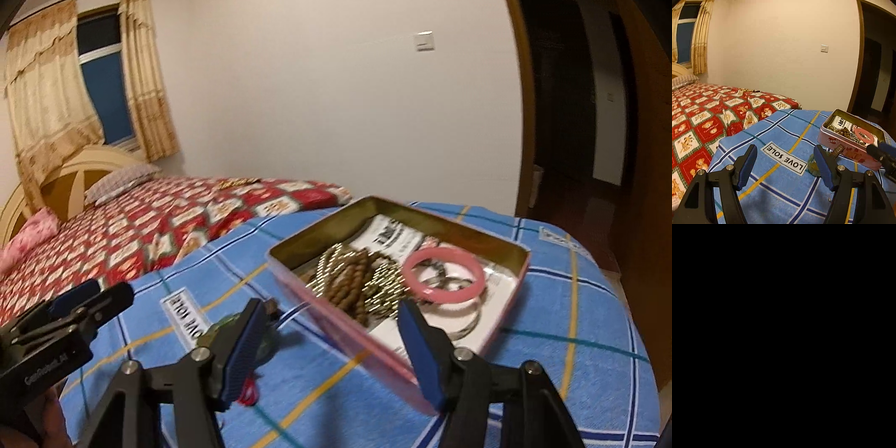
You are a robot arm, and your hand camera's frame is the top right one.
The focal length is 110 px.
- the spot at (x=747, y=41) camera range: 4.6 feet
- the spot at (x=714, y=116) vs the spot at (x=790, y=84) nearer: The spot at (x=714, y=116)
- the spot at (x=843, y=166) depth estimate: 0.2 feet
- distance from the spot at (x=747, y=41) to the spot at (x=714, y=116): 5.5 feet
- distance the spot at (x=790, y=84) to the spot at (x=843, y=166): 4.7 feet
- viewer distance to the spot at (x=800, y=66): 4.2 feet
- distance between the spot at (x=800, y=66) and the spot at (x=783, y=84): 1.2 feet
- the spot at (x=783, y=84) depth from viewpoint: 4.8 feet
